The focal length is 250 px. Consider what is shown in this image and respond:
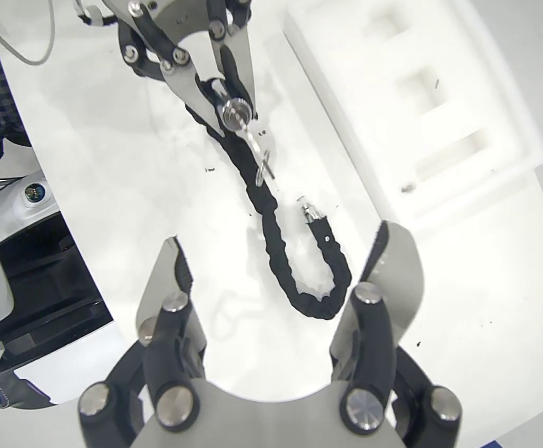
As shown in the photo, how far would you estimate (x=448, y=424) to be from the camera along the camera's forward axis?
59 millimetres

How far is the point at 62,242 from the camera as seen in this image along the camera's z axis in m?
0.685

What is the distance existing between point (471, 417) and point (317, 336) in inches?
10.43

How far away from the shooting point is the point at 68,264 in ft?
2.198

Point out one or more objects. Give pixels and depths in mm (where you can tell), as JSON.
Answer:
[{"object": "pin", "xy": [310, 210], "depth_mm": 325}, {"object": "table", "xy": [136, 192], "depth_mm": 335}, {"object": "lock", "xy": [234, 110], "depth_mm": 157}, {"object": "cable", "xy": [272, 230]}]

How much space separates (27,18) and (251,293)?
51.3cm

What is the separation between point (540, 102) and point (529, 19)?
12.7 cm

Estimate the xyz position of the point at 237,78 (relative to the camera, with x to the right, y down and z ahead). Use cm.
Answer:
(-2.2, -9.2, 16.0)

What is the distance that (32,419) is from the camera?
1010 millimetres

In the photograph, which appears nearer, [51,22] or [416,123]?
[416,123]

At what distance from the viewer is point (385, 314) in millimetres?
77

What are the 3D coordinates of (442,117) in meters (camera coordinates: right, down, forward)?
(0.205, -0.128, 0.290)

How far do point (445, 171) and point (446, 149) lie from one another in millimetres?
26

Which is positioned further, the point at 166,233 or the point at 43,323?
the point at 43,323

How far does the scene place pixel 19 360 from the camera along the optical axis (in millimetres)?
601

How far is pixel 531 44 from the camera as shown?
318 millimetres

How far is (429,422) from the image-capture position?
6.0cm

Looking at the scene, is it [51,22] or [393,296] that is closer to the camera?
[393,296]
